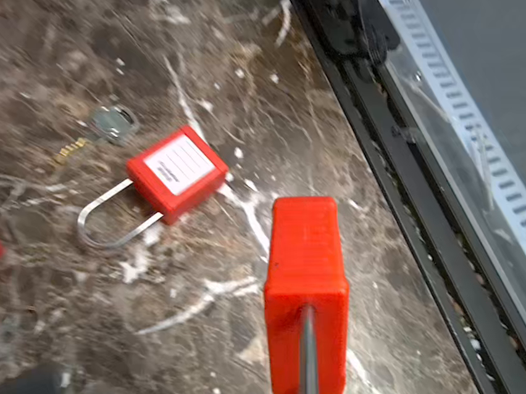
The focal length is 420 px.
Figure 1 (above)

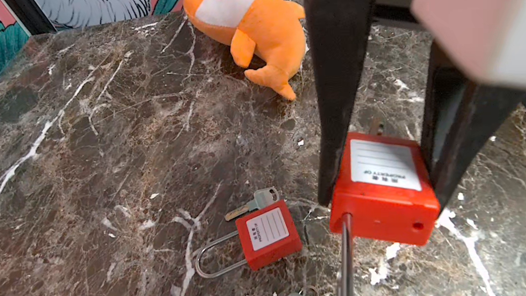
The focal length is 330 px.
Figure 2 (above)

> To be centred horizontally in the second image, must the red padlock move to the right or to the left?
Left
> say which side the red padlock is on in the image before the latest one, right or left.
Left
